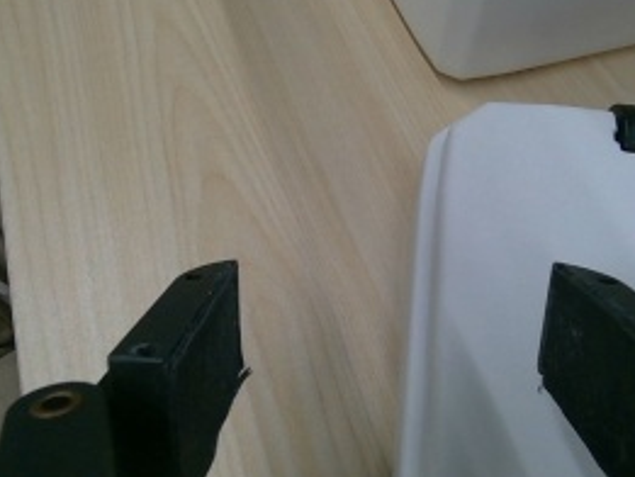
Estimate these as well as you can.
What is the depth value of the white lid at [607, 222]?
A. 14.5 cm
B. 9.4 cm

A

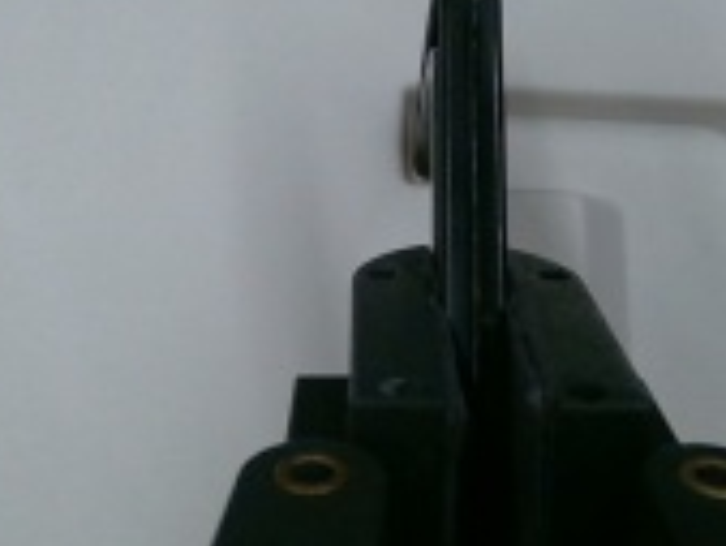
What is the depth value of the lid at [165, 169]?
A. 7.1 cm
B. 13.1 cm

B

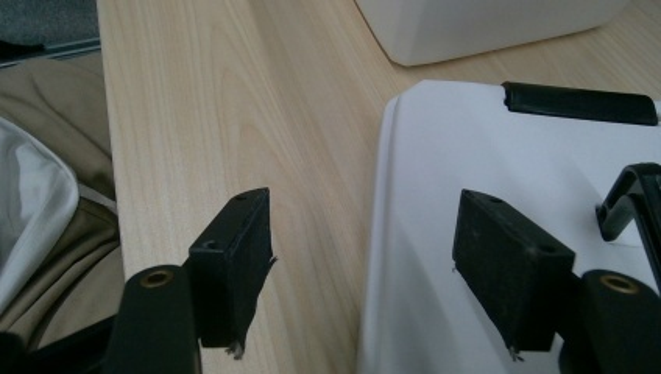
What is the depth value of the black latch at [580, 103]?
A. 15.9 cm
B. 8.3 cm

A

